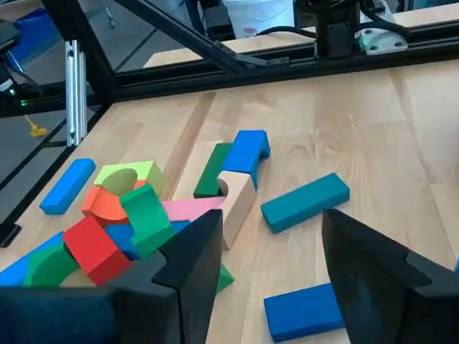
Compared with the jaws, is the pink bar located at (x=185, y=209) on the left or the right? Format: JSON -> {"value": "left"}
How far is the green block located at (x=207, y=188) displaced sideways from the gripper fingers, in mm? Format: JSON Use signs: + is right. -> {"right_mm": -44}
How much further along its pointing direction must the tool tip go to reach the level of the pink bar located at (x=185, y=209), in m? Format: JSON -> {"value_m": 0.161}
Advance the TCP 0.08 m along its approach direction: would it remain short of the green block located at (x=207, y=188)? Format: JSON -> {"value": true}
